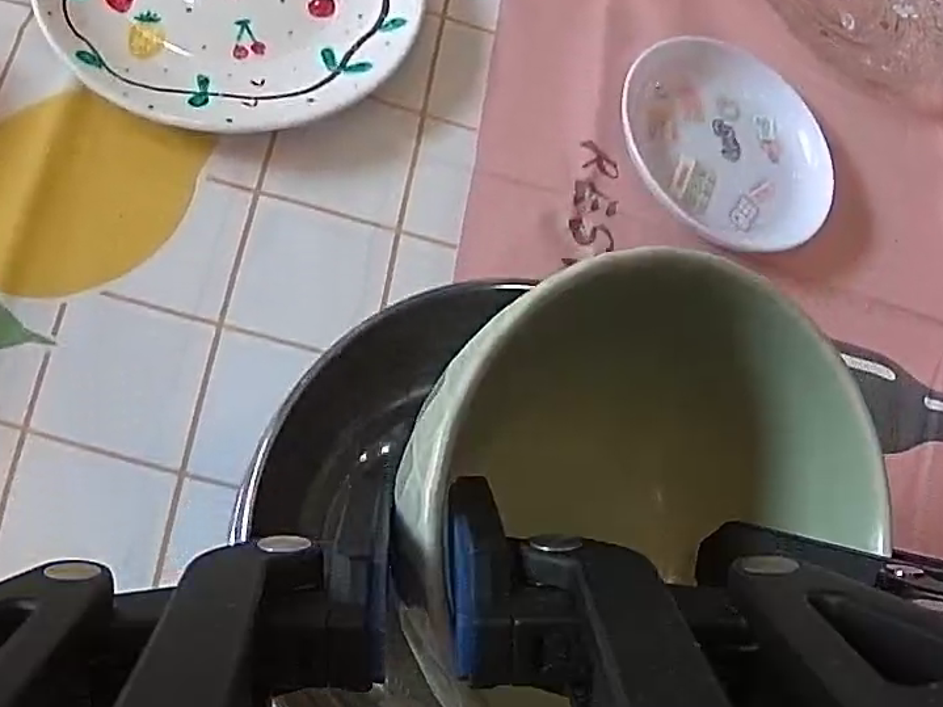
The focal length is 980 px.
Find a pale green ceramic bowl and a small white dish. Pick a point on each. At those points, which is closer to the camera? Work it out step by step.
Pale green ceramic bowl: pixel (655, 396), depth ~ 18.1 cm
Small white dish: pixel (727, 147), depth ~ 37.6 cm
Compare the depths: 18.1 < 37.6
Closer: pale green ceramic bowl
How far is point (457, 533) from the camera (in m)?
0.12
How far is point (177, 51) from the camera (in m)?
0.32
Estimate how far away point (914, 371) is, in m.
0.36
